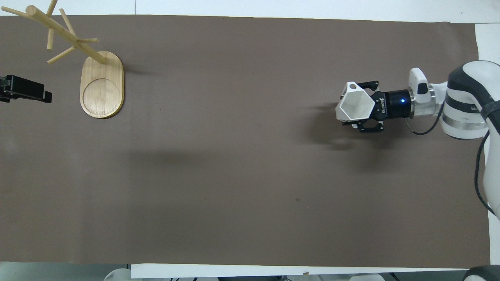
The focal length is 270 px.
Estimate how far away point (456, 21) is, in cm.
88.8
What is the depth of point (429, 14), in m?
0.892
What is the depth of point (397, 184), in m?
0.843
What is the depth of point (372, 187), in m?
0.841
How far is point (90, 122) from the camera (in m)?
0.849
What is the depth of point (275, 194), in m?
0.840
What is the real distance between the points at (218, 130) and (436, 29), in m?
0.797
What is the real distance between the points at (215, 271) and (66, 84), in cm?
76.6
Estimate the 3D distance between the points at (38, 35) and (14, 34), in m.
0.079
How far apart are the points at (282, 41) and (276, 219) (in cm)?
58.1
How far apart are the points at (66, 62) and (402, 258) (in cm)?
124.4
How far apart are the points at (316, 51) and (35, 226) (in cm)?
104.7
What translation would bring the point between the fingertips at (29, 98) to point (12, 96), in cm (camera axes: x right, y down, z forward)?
2.9, 0.9, -7.2
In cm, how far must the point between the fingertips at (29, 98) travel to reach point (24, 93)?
10.5
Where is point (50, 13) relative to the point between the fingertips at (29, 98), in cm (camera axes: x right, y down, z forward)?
-2.1, -21.0, 8.3
